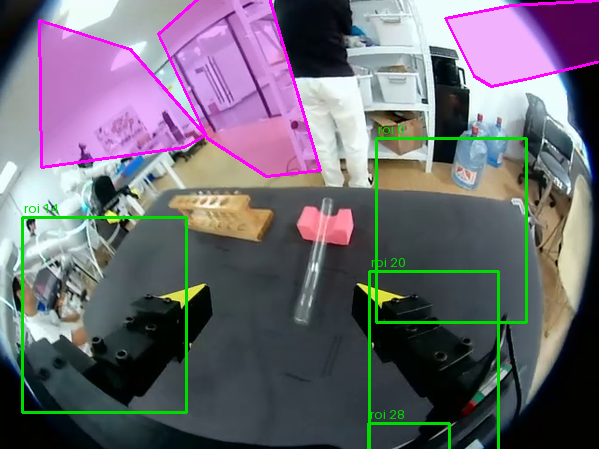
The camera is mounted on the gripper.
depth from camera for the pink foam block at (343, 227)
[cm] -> Close to 27.9 centimetres.
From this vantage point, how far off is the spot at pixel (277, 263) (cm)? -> Maybe 31.8 centimetres.
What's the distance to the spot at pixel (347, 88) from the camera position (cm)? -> Roughly 73.6 centimetres.
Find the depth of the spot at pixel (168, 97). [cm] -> 353.1 centimetres, roughly.
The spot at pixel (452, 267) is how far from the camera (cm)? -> Depth: 20.7 centimetres.
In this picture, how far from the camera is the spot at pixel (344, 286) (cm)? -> Around 25.6 centimetres.
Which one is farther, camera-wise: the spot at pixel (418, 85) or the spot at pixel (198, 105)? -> It's the spot at pixel (198, 105).
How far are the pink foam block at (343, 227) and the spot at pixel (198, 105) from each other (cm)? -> It's about 453.0 centimetres.
